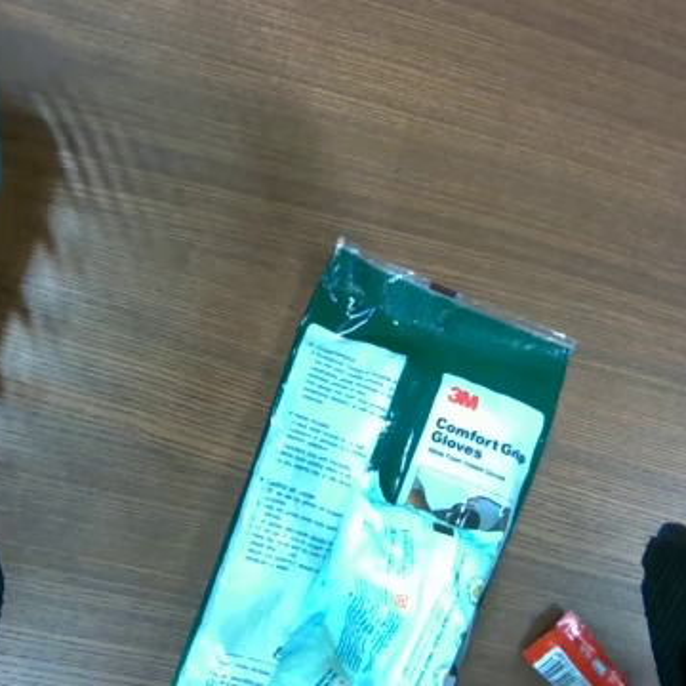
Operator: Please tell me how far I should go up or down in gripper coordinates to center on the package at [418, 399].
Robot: 0.084 meters down
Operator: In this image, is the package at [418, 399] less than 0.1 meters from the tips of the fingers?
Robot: no
